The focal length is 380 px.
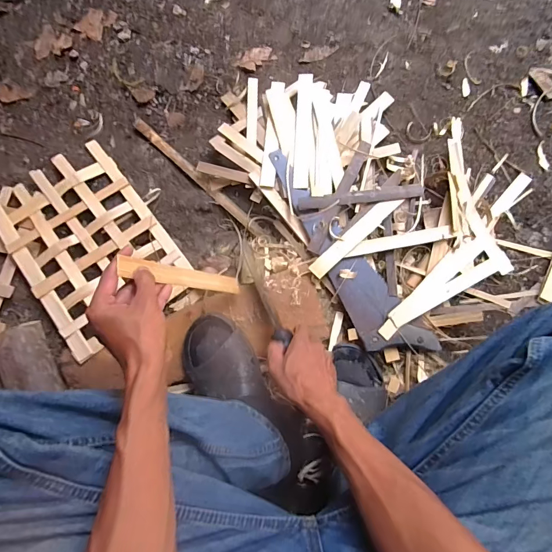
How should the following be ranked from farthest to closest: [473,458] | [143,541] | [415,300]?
1. [415,300]
2. [473,458]
3. [143,541]

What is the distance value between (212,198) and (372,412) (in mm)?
462

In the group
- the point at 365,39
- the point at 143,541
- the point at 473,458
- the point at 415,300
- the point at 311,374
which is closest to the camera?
the point at 143,541

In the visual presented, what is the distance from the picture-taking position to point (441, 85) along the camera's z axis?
69.4 centimetres

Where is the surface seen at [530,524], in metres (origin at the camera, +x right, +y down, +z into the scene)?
(0.232, 0.223, 0.349)

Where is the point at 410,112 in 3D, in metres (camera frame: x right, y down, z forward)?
(0.260, -0.316, 0.693)

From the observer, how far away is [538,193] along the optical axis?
0.650 meters

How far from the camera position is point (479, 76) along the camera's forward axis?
26.94 inches

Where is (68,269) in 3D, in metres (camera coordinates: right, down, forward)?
(-0.351, -0.016, 0.692)

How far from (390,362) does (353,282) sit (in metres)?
0.146

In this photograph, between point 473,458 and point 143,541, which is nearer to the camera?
point 143,541

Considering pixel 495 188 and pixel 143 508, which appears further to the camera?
pixel 495 188

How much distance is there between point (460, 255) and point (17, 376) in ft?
2.461

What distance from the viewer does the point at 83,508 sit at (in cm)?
37.3

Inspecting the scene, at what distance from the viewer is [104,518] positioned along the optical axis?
0.349m

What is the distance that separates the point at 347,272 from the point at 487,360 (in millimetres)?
258

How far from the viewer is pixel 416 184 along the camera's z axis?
25.88 inches

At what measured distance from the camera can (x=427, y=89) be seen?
69.5 cm

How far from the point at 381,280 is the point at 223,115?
0.439 metres

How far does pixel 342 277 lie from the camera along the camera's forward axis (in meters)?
0.636

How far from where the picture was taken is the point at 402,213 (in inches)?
26.16

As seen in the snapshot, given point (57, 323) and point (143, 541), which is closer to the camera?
point (143, 541)

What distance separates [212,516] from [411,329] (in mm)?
381
